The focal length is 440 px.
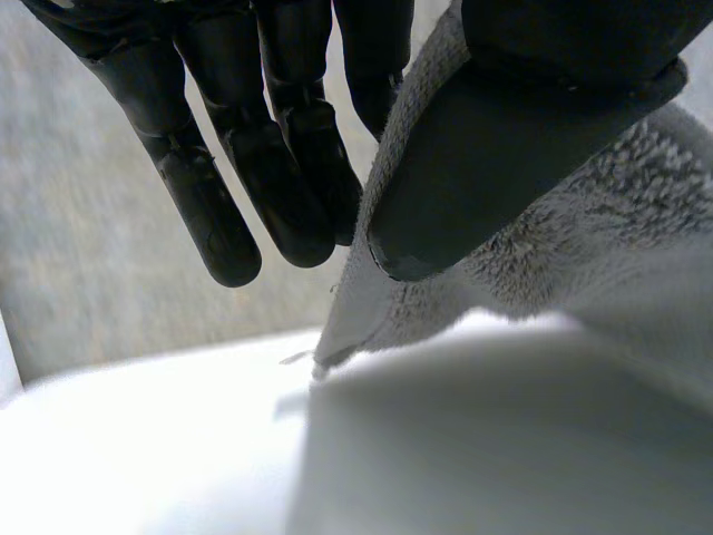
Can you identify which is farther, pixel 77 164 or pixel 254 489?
pixel 77 164

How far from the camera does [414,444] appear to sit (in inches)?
13.25

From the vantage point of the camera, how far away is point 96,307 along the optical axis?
560 millimetres

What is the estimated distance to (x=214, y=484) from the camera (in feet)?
1.04

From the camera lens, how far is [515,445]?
31.8cm

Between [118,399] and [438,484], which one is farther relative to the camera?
[118,399]

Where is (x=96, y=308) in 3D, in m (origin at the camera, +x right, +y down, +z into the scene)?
(-0.337, 0.048, 0.560)

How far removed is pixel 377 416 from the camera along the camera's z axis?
382 millimetres

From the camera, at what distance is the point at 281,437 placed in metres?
0.37

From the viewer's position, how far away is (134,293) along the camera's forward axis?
0.57 meters

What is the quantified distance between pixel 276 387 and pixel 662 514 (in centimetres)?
33.7

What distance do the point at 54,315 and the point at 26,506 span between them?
29.7cm

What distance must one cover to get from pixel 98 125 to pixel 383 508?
52.6 cm

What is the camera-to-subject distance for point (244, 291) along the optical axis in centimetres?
60.1

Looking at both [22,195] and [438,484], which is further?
[22,195]

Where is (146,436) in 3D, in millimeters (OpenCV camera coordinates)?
(-191, 150, 393)

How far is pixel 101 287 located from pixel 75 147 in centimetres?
17.3

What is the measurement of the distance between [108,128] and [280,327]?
33.1 centimetres

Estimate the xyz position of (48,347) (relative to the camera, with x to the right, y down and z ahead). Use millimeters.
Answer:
(-396, 97, 555)

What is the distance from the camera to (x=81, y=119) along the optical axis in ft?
1.70

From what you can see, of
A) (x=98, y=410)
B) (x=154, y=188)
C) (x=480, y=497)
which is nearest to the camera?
(x=480, y=497)

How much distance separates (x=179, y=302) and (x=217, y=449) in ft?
0.90

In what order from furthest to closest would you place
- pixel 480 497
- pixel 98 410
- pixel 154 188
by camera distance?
1. pixel 154 188
2. pixel 98 410
3. pixel 480 497
